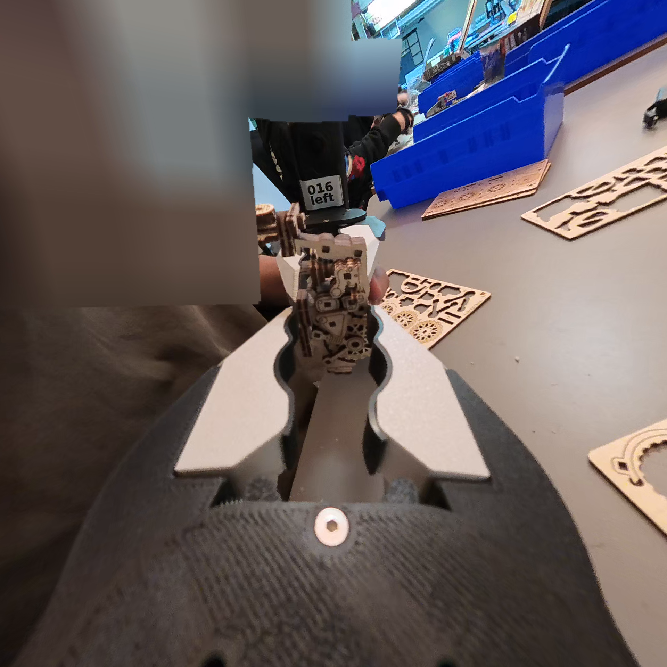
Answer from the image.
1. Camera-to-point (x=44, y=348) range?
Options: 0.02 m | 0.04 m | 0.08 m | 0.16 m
0.16 m
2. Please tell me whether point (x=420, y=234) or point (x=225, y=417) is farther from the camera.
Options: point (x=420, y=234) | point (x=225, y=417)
point (x=420, y=234)
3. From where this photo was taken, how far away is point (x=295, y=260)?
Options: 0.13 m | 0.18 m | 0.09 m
0.18 m
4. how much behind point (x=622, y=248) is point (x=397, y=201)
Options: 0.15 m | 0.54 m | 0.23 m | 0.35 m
0.35 m
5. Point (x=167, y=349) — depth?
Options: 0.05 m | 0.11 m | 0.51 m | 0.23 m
0.23 m
